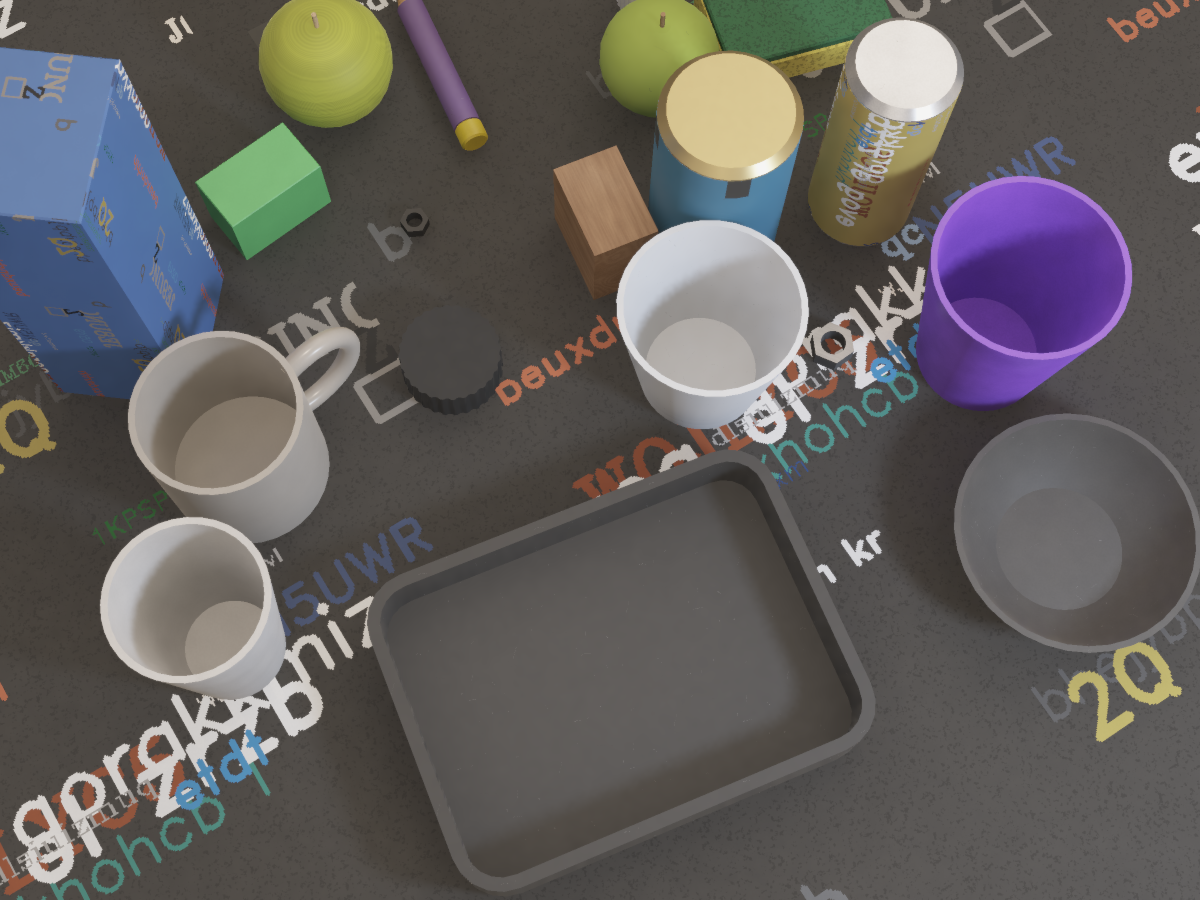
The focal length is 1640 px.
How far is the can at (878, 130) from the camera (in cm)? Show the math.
Real size ≈ 5.0 cm
Endpoints: (830, 114), (935, 149)
Size in pixels = √((935 - 830)² + (149 - 114)²) = 111 px
Depth = focal length · real size / size in pixels = 1640 · 5.0 / 111 = 73.9 cm
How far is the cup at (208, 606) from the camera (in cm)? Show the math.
Real size ≈ 7.8 cm
Endpoints: (106, 576), (283, 629)
Size in pixels = √((283 - 106)² + (629 - 576)²) = 185 px
Depth = focal length · real size / size in pixels = 1640 · 7.8 / 185 = 69.1 cm
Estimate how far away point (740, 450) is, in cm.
81.0
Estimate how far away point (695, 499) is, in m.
0.80
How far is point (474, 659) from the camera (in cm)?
77.1
